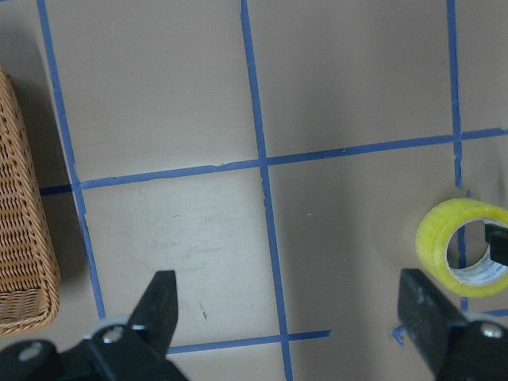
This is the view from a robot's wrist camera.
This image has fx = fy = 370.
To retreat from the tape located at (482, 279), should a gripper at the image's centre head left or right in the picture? left
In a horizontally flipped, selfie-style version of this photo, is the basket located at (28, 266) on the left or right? right
